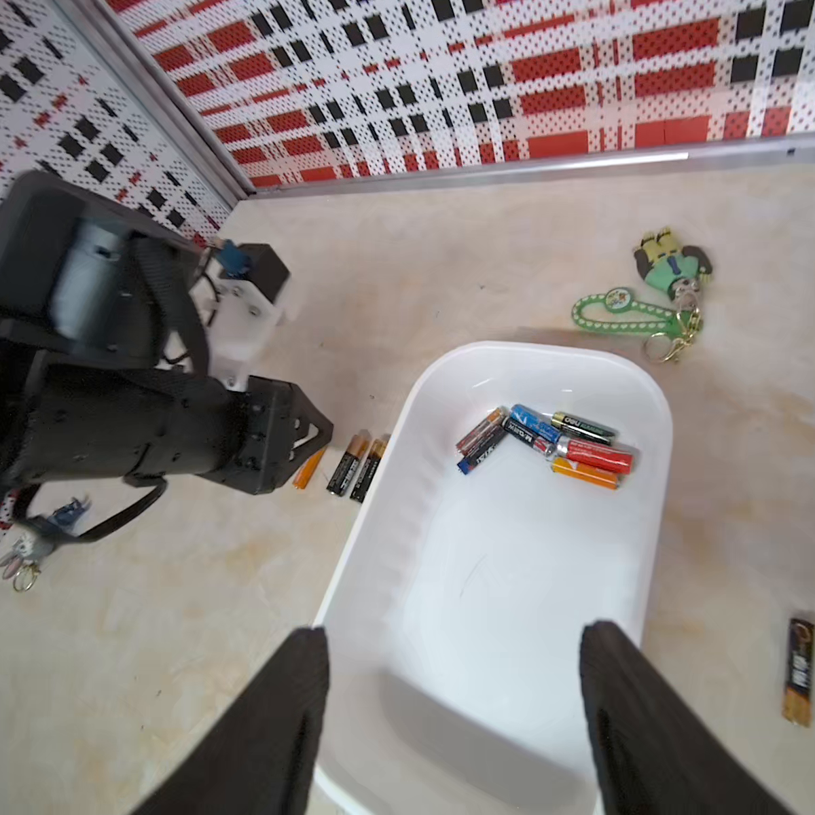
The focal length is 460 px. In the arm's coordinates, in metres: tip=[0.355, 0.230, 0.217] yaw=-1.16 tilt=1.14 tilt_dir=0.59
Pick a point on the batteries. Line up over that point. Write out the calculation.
Batteries: pixel (538, 443)
Where the gripper would land: (580, 729)
Error right in the image ≈ -0.001 m
Error up in the image ≈ 0.156 m
Image right, in the arm's axes = (cos(yaw), sin(yaw)) = (cos(-1.16), sin(-1.16)) = (0.399, -0.917)
Image up, in the arm's axes = (-sin(yaw), cos(yaw)) = (0.917, 0.399)
Move = error right · image right + error up · image up = -0.001 · (0.399, -0.917) + 0.156 · (0.917, 0.399) = (0.143, 0.063) m
Goal = tip + move = (0.355, 0.230) + (0.143, 0.063) = (0.498, 0.293) m
Length of the move = √(0.143² + 0.063²) = 0.156 m
Lined up before moving (within 0.02 m)? 0.156 ≥ 0.02, so no
